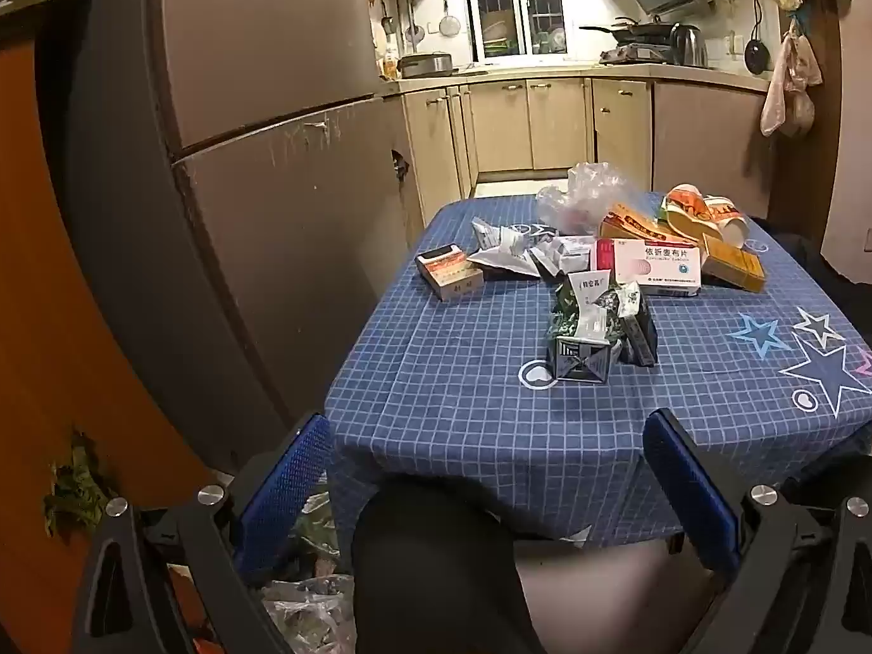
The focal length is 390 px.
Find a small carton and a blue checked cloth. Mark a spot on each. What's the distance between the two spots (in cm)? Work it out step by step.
Small carton: at (448, 274), depth: about 45.7 cm
Blue checked cloth: at (474, 413), depth: about 30.5 cm
Difference across the image: about 12.6 cm
Depth difference = 45.7 - 30.5 = 15.2 cm
Distance = sqrt(difference across the image^2 + depth difference^2) = sqrt(12.6^2 + 15.2^2) = 19.7 cm
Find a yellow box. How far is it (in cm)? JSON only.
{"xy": [734, 264], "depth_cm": 38.4}
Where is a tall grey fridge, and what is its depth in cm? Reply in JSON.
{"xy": [251, 77], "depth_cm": 37.2}
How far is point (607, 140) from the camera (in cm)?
178.2
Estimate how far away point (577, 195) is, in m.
0.50
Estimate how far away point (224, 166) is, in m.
0.36
